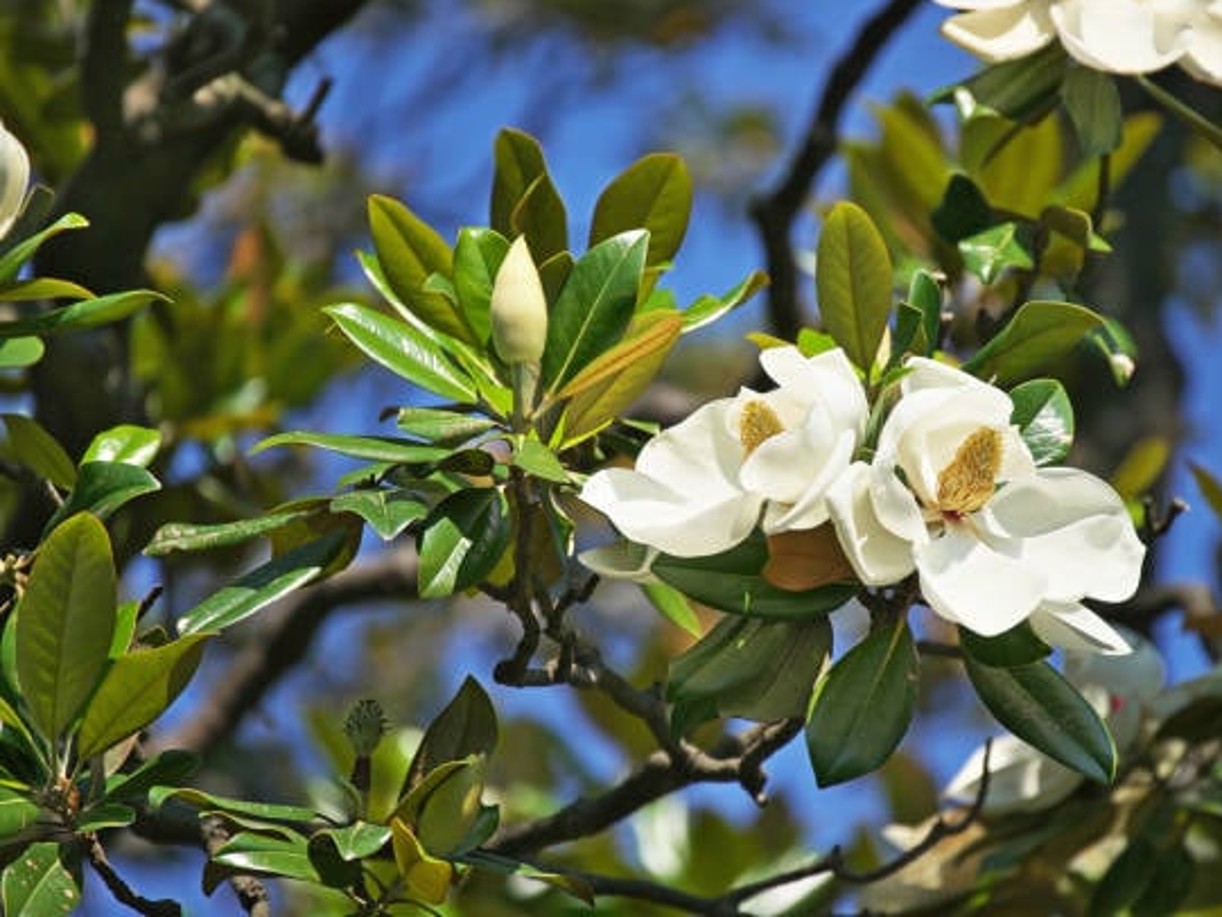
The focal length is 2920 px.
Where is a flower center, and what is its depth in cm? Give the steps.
Pixel: (970, 475)
Opposite edges: (947, 518), (994, 430)
Size in the image = sqrt((994 - 947)**2 + (518 - 430)**2) = 100 px
Real size ~ 5.7 cm
Depth = focal length * real size / size in the image = 2920 * 5.7 / 100 = 166.4 cm
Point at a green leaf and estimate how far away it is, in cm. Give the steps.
Pixel: (66, 622)
Opposite edges: (48, 737), (84, 513)
Size in the image = sqrt((84 - 48)**2 + (737 - 513)**2) = 227 px
Real size ~ 13.3 cm
Depth = focal length * real size / size in the image = 2920 * 13.3 / 227 = 171.1 cm
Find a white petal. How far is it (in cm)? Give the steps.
Pixel: (671, 513)
Opposite edges: (581, 493), (751, 529)
Size in the image = sqrt((751 - 581)**2 + (529 - 493)**2) = 174 px
Real size ~ 9.9 cm
Depth = focal length * real size / size in the image = 2920 * 9.9 / 174 = 166.1 cm
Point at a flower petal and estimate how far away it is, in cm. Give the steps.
Pixel: (1069, 534)
Opposite edges: (999, 491), (1139, 579)
Size in the image = sqrt((1139 - 999)**2 + (579 - 491)**2) = 165 px
Real size ~ 9.5 cm
Depth = focal length * real size / size in the image = 2920 * 9.5 / 165 = 168.1 cm
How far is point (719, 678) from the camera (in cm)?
175.0
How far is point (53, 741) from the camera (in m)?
1.739
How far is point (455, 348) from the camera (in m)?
1.844
